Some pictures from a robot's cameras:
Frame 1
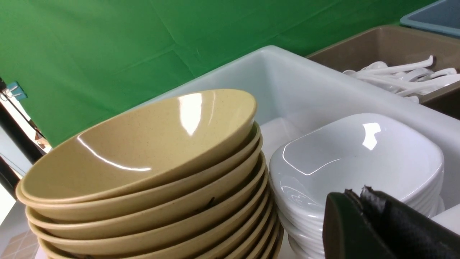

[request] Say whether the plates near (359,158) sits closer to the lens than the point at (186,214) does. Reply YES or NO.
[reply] NO
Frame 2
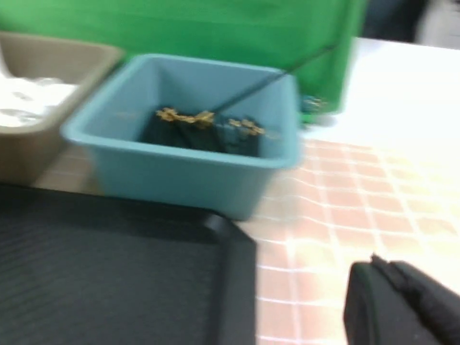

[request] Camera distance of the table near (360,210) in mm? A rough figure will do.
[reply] 495
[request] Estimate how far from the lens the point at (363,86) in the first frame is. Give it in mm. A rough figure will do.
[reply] 366
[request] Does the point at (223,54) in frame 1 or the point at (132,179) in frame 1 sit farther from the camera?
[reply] point at (223,54) in frame 1
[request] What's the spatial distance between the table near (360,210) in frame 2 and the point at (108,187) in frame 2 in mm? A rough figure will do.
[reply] 279
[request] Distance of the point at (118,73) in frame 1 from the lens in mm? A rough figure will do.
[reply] 616
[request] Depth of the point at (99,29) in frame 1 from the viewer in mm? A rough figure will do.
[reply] 579
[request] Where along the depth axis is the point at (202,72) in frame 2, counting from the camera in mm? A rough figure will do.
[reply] 644
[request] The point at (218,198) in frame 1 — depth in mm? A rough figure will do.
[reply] 248
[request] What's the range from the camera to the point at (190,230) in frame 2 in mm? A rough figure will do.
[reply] 433
